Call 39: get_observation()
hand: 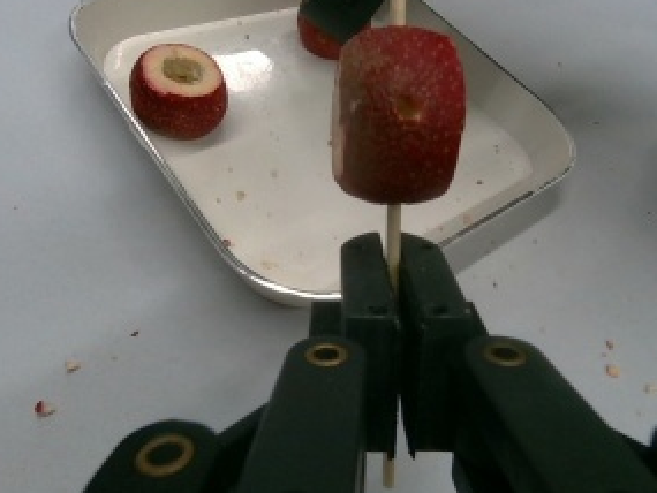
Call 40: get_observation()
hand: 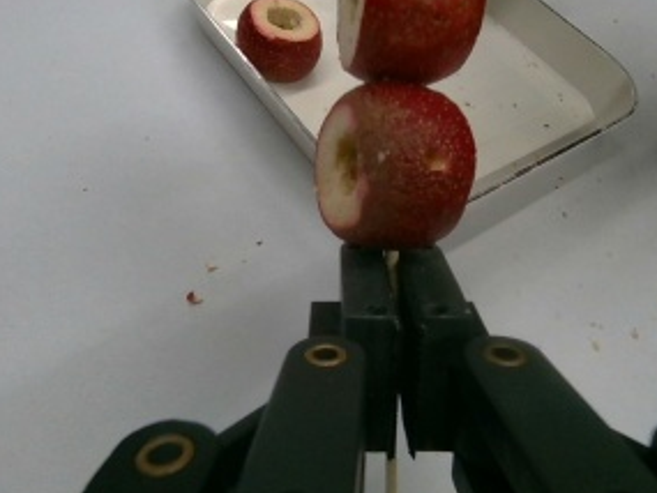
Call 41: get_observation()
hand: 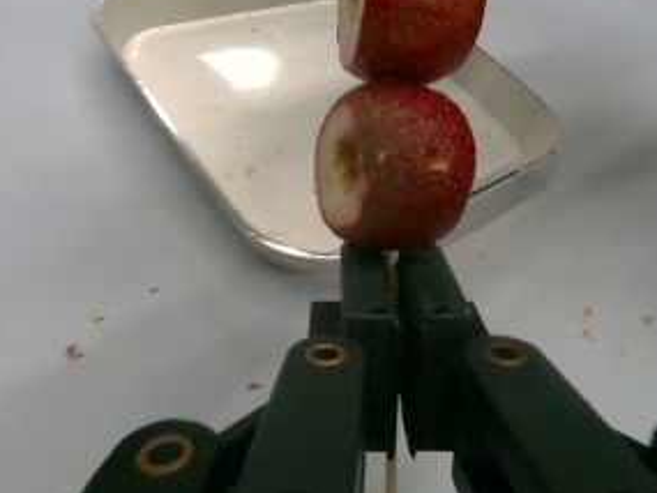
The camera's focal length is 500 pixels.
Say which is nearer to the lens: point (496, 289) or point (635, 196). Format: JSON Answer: {"result": "point (496, 289)"}
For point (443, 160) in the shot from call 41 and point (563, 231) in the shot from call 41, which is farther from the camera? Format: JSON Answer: {"result": "point (563, 231) in the shot from call 41"}
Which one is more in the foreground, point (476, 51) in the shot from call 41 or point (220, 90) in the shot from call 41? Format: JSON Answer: {"result": "point (220, 90) in the shot from call 41"}
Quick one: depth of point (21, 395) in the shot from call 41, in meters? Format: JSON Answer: {"result_m": 0.121}
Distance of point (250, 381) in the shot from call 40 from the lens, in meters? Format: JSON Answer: {"result_m": 0.126}
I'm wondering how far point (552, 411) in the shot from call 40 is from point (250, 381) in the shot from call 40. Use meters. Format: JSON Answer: {"result_m": 0.084}
